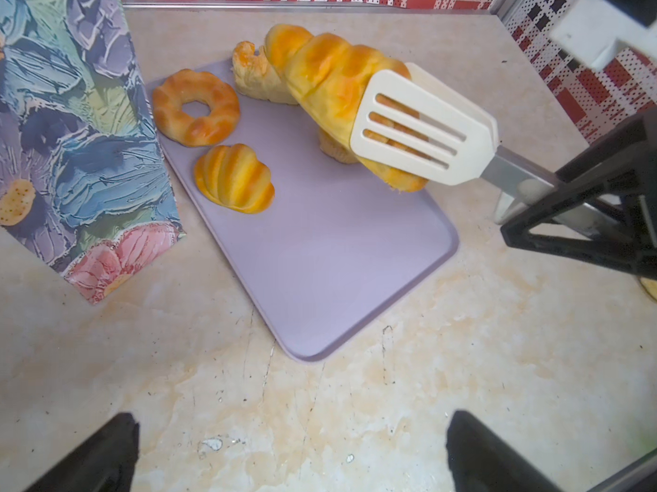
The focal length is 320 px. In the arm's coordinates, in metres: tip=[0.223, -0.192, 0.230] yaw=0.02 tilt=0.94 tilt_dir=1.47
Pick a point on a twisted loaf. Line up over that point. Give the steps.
Twisted loaf: pixel (327, 82)
Spot straight below the gripper: (248, 426)
Gap right in the picture ≈ 0.031 m
Gap up in the picture ≈ 0.190 m
Picture right, in the arm's axes = (cos(yaw), sin(yaw)) = (cos(0.02), sin(0.02)) = (1.000, 0.020)
Picture up, in the arm's axes = (-sin(yaw), cos(yaw)) = (-0.020, 1.000)
Move = gap right × picture right + gap up × picture up = 0.031 × (1.000, 0.020) + 0.190 × (-0.020, 1.000) = (0.027, 0.191) m
New position = tip + move = (0.223, -0.192) + (0.027, 0.191) = (0.250, -0.001) m
Length of the move = √(0.027² + 0.191²) = 0.193 m
Already lined up (within 0.02 m)? 0.193 ≥ 0.02, so no
